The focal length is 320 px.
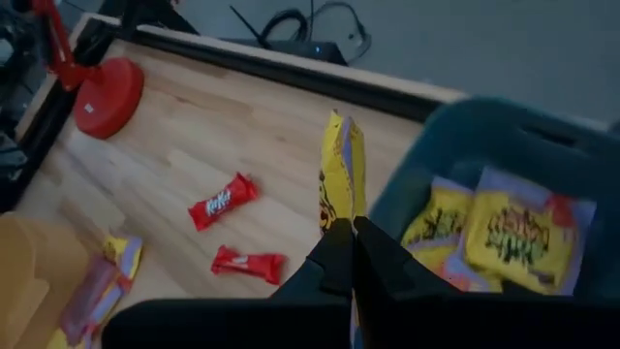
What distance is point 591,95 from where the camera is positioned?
97.1 centimetres

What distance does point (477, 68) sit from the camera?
1148 millimetres

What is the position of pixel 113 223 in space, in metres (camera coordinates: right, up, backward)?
(-0.292, -0.069, -0.458)

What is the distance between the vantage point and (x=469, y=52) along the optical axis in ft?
3.87

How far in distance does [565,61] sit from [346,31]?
838 mm

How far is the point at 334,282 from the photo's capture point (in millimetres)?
64

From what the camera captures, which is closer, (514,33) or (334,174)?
(334,174)

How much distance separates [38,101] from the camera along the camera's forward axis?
686 millimetres

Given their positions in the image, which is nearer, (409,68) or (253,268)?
(253,268)

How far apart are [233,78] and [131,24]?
0.886 ft

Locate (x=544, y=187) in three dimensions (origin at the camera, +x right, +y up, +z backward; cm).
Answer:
(17.6, -0.9, -23.9)

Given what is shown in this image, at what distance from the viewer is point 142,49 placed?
1.857ft

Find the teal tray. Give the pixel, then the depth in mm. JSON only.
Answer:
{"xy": [504, 127], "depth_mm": 219}

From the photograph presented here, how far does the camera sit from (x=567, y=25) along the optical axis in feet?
3.47

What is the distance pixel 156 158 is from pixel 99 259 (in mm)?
155

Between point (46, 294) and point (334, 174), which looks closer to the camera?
point (334, 174)

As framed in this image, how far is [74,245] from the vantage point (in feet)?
1.44

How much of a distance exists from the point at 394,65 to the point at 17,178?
1.23 meters
